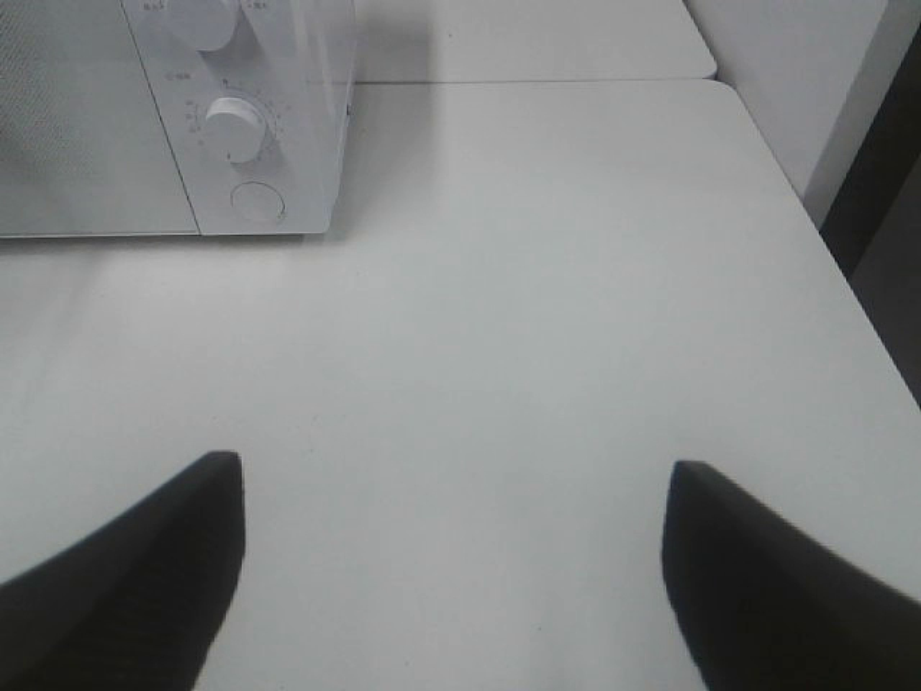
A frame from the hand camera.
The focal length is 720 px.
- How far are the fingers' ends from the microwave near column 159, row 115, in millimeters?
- approx. 403 mm
